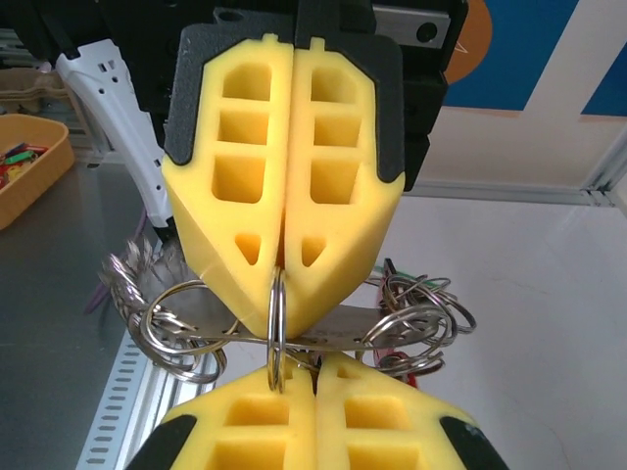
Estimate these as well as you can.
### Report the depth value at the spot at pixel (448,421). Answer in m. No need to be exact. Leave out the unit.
0.06

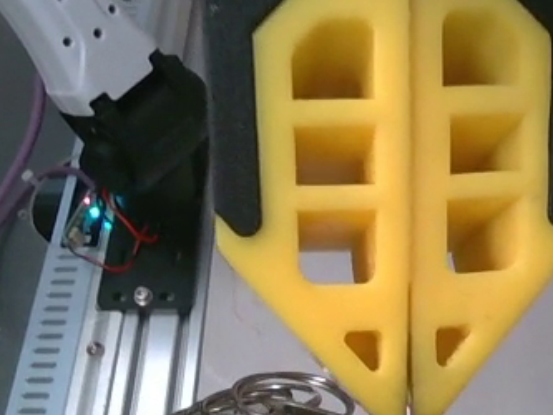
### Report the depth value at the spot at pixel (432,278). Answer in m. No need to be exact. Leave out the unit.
0.09

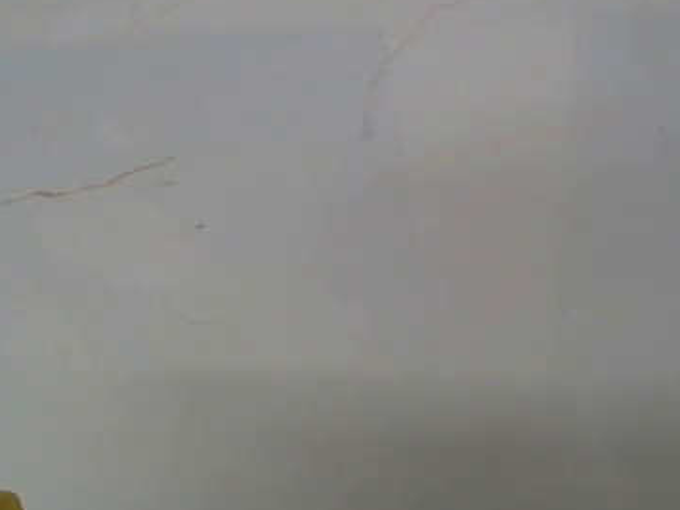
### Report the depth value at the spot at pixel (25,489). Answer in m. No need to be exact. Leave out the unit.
0.18

